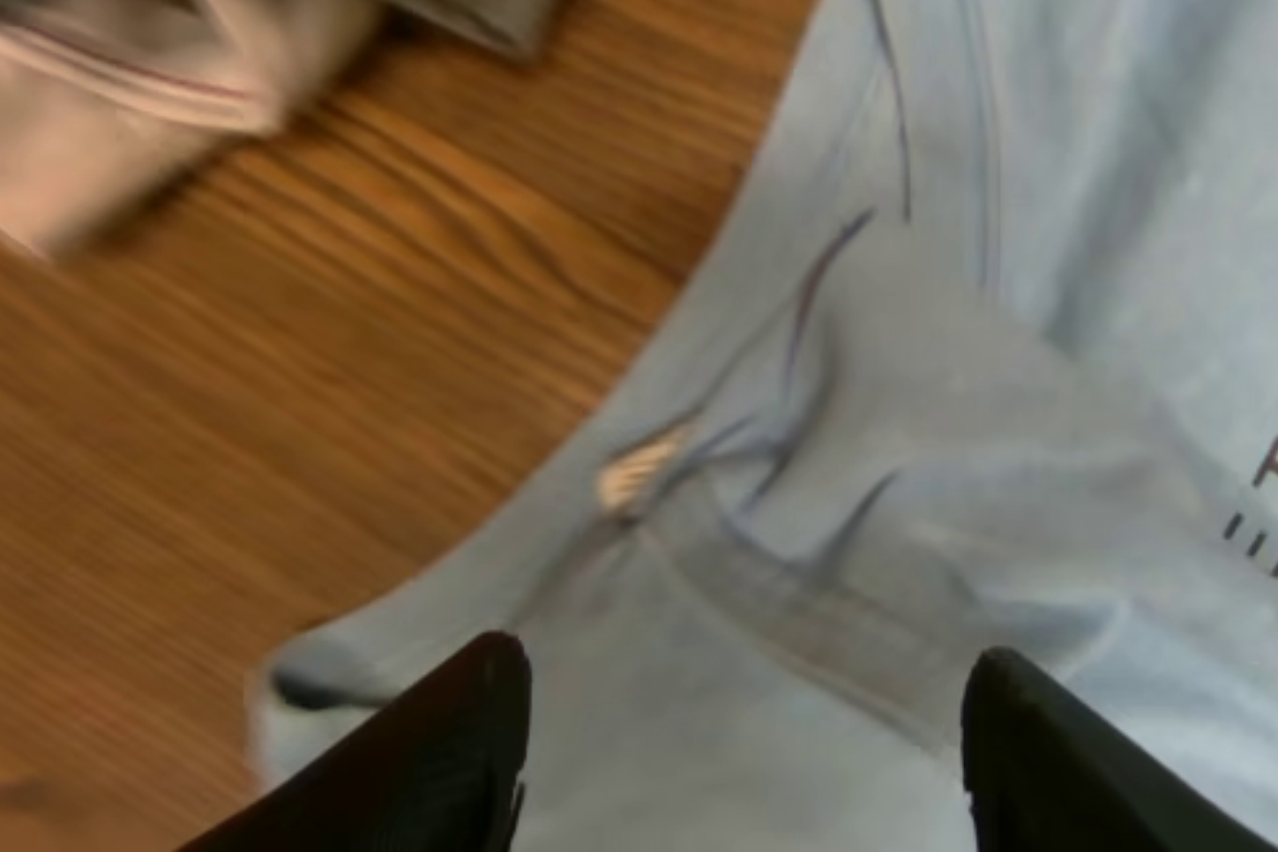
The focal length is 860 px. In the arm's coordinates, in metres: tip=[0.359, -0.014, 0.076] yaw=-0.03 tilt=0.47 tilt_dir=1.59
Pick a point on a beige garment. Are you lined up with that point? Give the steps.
Beige garment: at (72, 101)
Where the gripper would land: (758, 553)
Error right in the image ≈ -0.129 m
Error up in the image ≈ 0.085 m
Image right, in the arm's axes = (cos(yaw), sin(yaw)) = (cos(-0.03), sin(-0.03)) = (1.000, -0.030)
Image up, in the arm's axes = (-sin(yaw), cos(yaw)) = (0.030, 1.000)
Move = error right × image right + error up × image up = -0.129 × (1.000, -0.030) + 0.085 × (0.030, 1.000) = (-0.126, 0.089) m
New position = tip + move = (0.359, -0.014) + (-0.126, 0.089) = (0.233, 0.075) m
Length of the move = √((-0.126)² + 0.089²) = 0.154 m
Lined up (within 0.02 m)? 0.154 ≥ 0.02, so no
